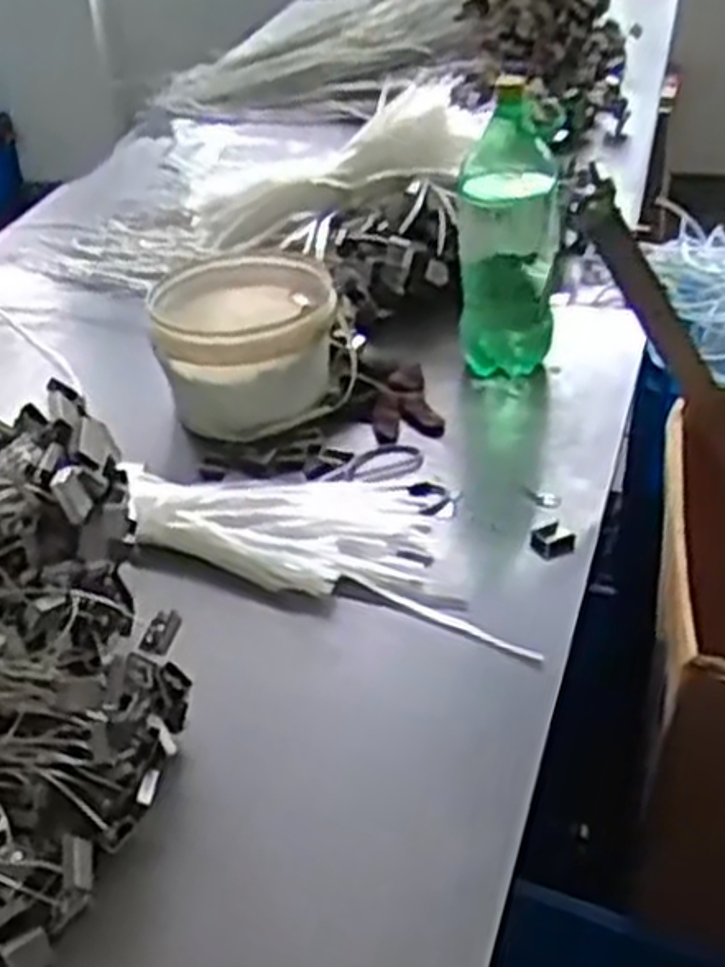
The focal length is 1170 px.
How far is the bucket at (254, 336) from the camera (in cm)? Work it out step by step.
Endpoints: (146, 313), (338, 313)
Real span ≈ 21.8 cm
Span in pixels = 338 - 146 = 192 px
Depth = focal length * real span / span in pixels = 1170 * 21.8 / 192 = 132.8 cm
